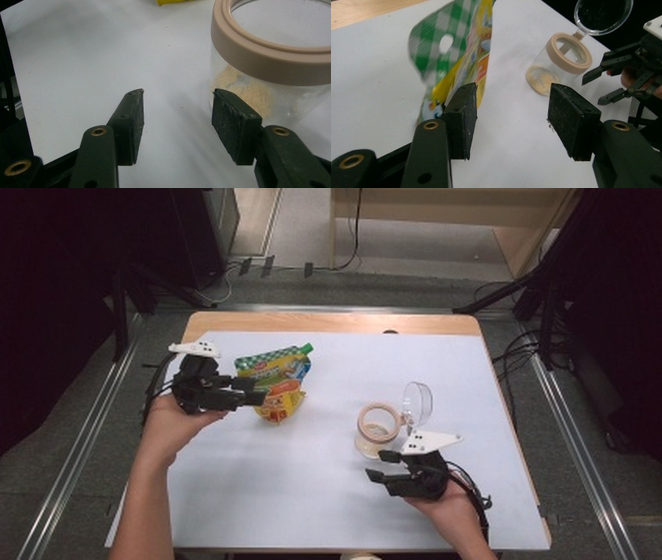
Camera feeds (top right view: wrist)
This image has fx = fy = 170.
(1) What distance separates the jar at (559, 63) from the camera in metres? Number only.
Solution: 0.267
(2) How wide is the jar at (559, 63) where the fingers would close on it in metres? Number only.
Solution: 0.073
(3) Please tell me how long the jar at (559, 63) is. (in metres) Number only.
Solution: 0.118
